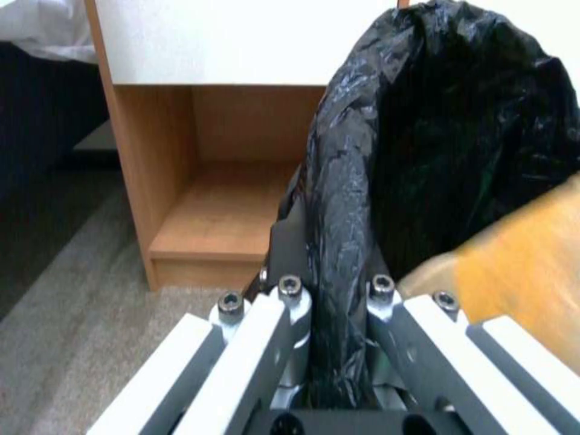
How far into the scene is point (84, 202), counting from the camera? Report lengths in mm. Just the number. 744
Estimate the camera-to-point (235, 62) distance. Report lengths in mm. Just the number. 353
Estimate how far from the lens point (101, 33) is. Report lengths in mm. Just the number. 366
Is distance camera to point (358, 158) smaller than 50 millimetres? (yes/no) No.
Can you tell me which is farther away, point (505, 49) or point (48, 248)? point (48, 248)
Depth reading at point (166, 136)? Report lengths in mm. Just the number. 554
